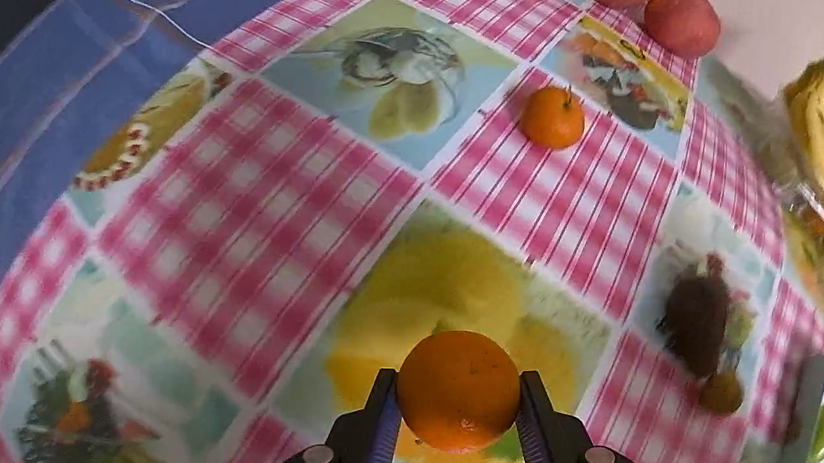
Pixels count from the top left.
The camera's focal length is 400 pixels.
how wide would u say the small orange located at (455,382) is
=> 0.032 m.
